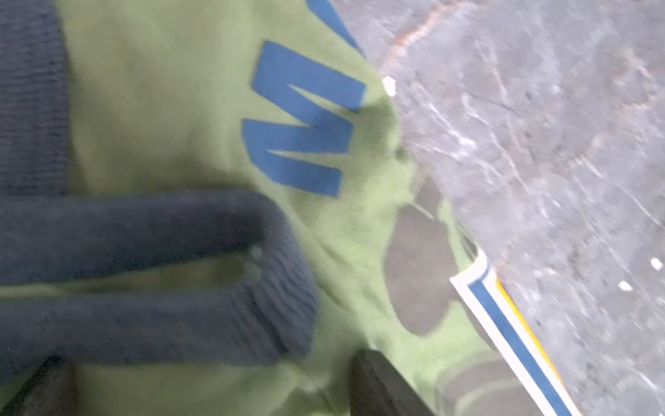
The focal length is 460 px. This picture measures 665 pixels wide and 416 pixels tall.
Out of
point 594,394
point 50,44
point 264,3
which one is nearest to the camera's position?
point 50,44

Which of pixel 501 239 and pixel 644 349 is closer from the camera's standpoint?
pixel 501 239

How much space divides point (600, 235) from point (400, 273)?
0.224ft

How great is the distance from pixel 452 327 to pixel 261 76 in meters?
0.083

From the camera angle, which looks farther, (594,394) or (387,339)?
(594,394)

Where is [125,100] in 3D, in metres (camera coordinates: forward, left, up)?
(0.086, 0.043, 0.021)

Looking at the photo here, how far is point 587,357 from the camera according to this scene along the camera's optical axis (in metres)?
0.165

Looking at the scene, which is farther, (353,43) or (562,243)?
(562,243)

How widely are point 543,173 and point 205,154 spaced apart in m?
0.102

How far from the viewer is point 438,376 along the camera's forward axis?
0.141 m

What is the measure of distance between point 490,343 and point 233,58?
10.3 centimetres

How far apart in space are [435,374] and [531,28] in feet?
0.308

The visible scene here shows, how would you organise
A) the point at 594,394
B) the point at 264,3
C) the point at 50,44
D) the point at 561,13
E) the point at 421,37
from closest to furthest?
1. the point at 50,44
2. the point at 264,3
3. the point at 421,37
4. the point at 561,13
5. the point at 594,394

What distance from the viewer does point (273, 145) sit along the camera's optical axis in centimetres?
10.5

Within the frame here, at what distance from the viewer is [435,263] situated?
136 millimetres

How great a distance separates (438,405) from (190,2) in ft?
0.384

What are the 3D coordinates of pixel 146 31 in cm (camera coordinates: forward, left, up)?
(8.6, 3.9, 3.4)

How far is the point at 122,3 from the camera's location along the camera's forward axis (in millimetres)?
83

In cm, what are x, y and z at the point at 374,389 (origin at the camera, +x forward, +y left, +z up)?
(9.4, -0.6, -3.0)

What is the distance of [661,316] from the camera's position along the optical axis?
17.7 cm

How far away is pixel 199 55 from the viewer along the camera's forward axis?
0.091 metres

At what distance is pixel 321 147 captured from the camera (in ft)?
0.363

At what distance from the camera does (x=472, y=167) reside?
139 mm
